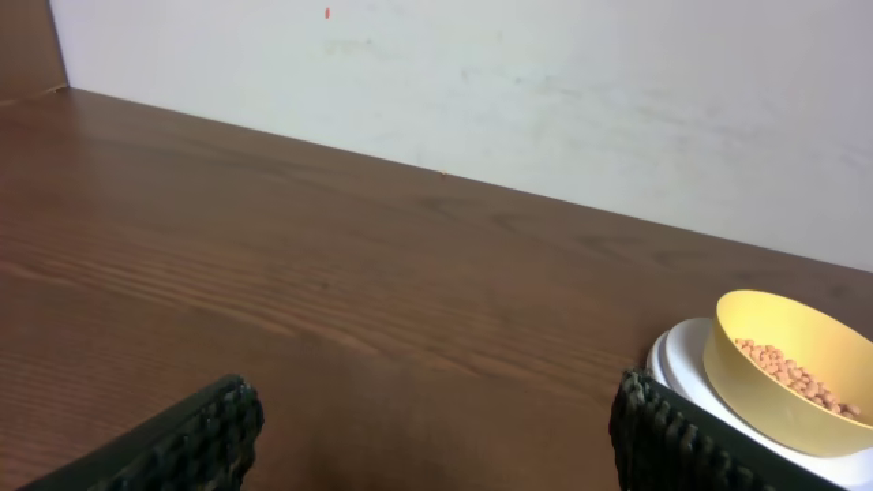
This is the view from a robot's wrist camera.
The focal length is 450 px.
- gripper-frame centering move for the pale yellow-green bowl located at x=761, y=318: right: 0.249 meters, down: 0.127 meters
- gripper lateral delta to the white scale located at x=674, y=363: right: 0.171 meters
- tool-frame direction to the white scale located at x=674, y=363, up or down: down
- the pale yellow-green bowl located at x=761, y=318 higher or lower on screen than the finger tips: higher
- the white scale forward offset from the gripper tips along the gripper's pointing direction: 0.181 meters
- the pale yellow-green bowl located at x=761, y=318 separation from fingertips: 0.350 meters
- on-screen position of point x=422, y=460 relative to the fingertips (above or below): below
